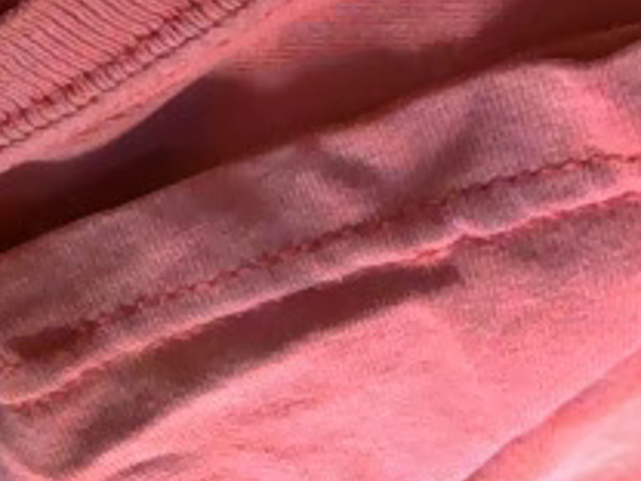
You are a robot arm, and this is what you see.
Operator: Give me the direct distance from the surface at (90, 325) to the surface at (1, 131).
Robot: The direct distance between the surface at (90, 325) and the surface at (1, 131) works out to 36 mm.
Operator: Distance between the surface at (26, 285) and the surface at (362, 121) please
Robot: The distance separating the surface at (26, 285) and the surface at (362, 121) is roughly 50 mm.
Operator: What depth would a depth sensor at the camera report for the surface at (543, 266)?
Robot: The z-distance from the camera to the surface at (543, 266) is 155 mm.
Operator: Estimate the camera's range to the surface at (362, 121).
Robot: Seen from the camera, the surface at (362, 121) lies at a depth of 131 mm.
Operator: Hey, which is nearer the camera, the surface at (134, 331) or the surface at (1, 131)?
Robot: Of the surface at (134, 331) and the surface at (1, 131), the shallower in depth is the surface at (1, 131).
